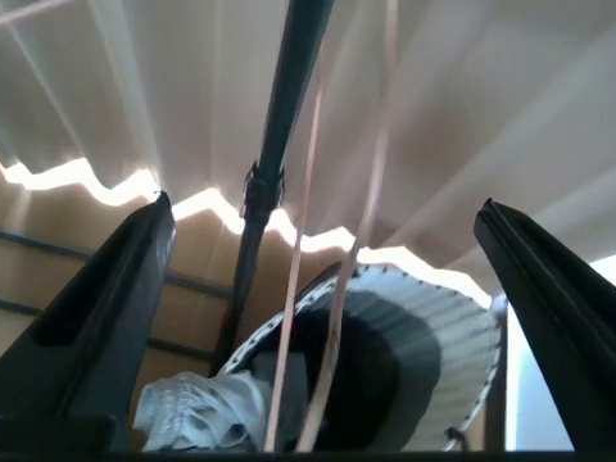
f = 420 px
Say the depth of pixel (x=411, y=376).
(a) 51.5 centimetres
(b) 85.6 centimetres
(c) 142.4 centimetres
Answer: b
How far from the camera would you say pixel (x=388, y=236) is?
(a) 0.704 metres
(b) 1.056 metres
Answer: b
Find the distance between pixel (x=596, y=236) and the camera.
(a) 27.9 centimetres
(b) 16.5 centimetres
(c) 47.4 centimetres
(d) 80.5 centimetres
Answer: d
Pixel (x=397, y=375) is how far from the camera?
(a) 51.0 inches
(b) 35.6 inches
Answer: b
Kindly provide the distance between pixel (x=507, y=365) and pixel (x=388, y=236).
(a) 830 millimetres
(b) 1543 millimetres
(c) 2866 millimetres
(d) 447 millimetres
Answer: d
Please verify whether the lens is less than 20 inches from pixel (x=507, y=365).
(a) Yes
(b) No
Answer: b
